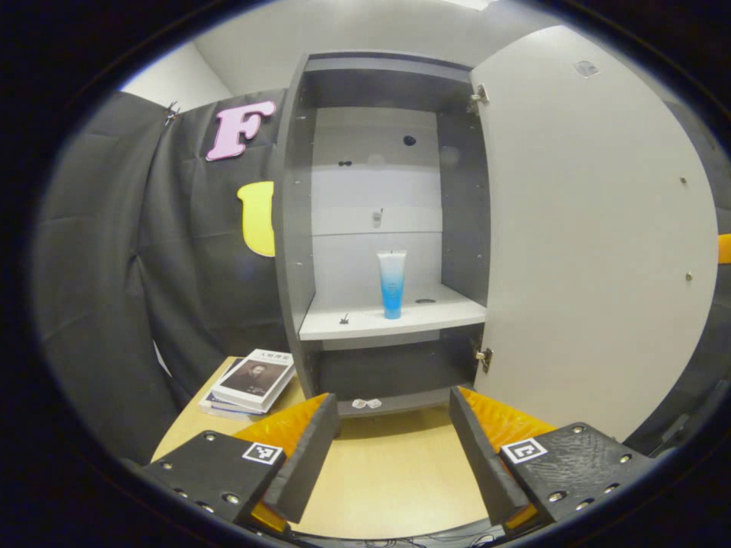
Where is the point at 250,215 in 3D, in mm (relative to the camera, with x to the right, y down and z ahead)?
(-448, -252, 836)

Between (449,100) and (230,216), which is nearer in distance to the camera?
(449,100)

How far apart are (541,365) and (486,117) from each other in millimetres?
514

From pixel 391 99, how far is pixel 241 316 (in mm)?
1009

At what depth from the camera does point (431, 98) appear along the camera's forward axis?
1.605 feet

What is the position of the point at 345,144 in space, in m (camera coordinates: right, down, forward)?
(-0.070, -0.435, 0.624)

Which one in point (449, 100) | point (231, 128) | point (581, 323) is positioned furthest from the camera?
point (231, 128)

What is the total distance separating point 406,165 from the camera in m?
0.652

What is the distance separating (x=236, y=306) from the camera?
86.5cm

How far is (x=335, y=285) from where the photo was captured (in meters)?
0.693

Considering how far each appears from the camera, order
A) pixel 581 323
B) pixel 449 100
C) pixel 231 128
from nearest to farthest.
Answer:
pixel 581 323 → pixel 449 100 → pixel 231 128

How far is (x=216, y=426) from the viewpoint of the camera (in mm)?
463

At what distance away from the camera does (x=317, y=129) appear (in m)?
0.604

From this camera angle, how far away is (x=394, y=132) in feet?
2.065

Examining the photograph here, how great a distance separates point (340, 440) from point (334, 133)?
3.136 feet

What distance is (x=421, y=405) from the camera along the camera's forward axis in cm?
42.7

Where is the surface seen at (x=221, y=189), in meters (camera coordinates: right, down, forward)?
(-0.600, -0.392, 0.816)

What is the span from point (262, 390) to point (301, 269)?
379 mm

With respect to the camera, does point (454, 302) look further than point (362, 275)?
No

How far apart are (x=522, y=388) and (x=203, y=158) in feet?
4.507

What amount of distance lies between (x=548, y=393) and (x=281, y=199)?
51.9 cm

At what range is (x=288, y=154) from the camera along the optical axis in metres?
0.349
